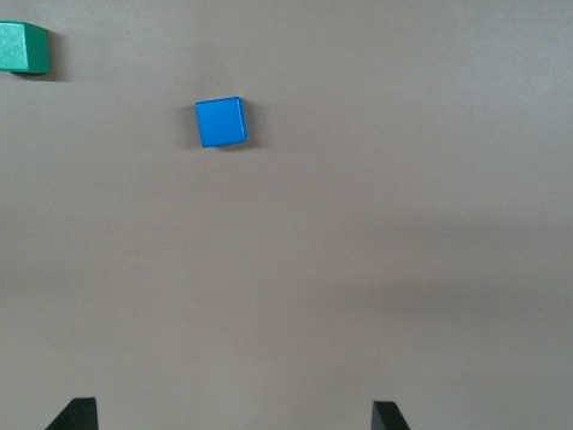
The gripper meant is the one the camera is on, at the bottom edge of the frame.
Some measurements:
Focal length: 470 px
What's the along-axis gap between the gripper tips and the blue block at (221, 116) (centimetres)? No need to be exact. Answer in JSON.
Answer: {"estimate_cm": 37}
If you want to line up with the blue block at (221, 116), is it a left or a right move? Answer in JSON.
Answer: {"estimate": "left"}
